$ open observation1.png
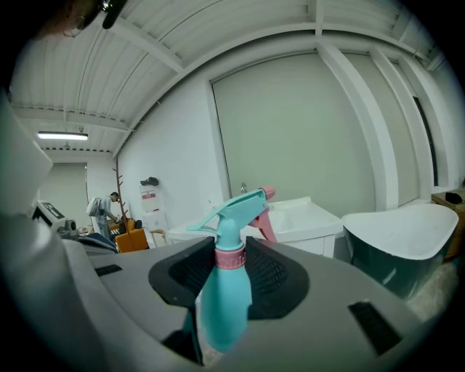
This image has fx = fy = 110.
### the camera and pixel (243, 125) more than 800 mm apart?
yep

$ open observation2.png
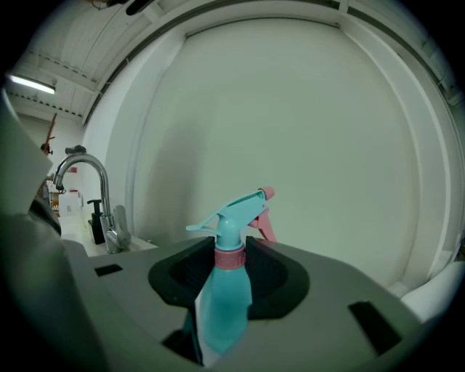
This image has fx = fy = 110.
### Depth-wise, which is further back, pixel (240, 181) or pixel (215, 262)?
pixel (240, 181)

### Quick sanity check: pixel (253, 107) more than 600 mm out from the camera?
nope

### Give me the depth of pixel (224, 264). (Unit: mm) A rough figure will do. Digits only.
88

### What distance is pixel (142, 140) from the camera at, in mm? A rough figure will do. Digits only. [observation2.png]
449

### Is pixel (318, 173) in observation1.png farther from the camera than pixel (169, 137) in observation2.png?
yep

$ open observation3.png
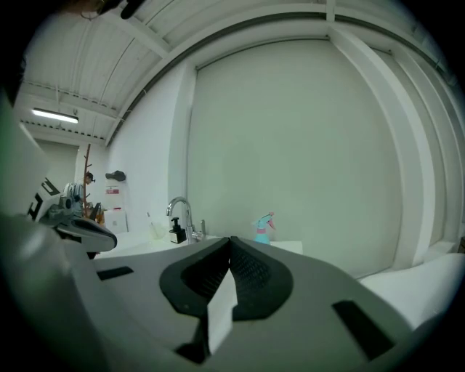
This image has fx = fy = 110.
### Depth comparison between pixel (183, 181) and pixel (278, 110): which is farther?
pixel (183, 181)

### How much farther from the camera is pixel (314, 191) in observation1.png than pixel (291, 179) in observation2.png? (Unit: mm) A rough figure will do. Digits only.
579

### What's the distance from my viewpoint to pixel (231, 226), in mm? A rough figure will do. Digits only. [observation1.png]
101

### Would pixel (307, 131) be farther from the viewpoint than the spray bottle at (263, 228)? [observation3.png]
yep

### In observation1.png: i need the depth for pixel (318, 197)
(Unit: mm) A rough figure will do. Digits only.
837

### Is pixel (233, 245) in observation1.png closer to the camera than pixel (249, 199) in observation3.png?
yep

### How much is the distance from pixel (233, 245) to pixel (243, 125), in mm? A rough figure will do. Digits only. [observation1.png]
1205

